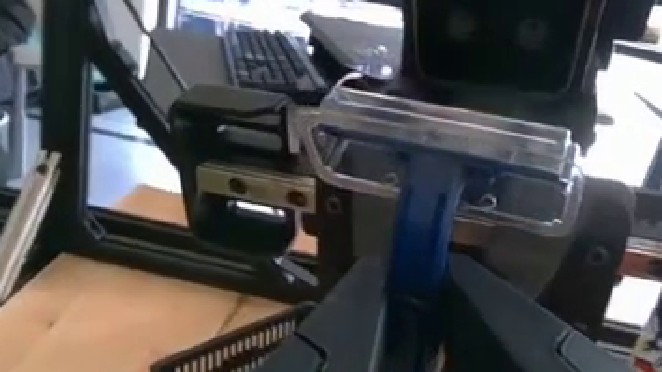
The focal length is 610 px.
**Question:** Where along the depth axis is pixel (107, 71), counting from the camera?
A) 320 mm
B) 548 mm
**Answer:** B

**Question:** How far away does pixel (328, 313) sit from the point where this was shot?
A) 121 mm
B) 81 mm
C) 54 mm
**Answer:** B

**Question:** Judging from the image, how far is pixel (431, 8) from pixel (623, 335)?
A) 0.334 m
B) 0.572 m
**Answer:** B

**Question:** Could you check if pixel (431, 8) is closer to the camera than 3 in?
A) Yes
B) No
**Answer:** B

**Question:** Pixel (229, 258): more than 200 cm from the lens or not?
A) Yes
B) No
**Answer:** B

